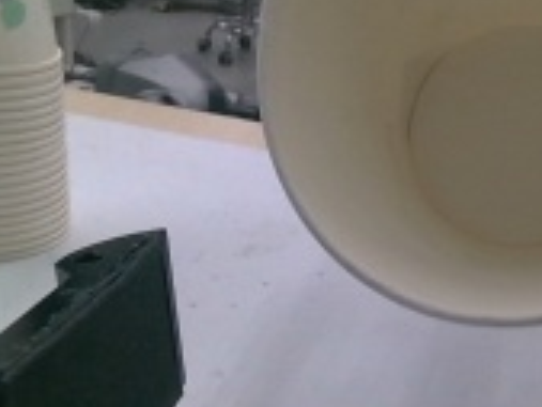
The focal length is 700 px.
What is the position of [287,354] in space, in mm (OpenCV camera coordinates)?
(8, 73, 337)

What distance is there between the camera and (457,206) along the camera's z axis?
21.6cm

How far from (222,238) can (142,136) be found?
167 mm

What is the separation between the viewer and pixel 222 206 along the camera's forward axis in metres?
0.479

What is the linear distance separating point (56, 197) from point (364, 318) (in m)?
0.173

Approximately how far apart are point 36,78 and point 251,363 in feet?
0.558

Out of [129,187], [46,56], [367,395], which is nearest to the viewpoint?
[367,395]

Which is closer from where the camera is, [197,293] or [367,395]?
[367,395]

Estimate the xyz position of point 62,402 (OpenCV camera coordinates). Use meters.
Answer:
(-0.021, 0.021, 0.076)

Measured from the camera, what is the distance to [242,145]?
1.928 ft

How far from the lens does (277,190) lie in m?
0.511

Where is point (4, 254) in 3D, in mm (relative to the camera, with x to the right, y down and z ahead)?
(-131, 27, 385)

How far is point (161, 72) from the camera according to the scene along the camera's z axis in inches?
89.95

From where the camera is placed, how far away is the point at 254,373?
0.321 metres

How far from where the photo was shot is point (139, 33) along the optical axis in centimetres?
349.6

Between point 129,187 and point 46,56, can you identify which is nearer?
point 46,56

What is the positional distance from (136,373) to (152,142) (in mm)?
480

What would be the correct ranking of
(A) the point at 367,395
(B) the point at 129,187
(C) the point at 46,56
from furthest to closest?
(B) the point at 129,187 → (C) the point at 46,56 → (A) the point at 367,395

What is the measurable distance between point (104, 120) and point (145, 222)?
20.9 centimetres

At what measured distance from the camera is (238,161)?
0.545m

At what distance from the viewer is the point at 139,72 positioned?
2.242 metres
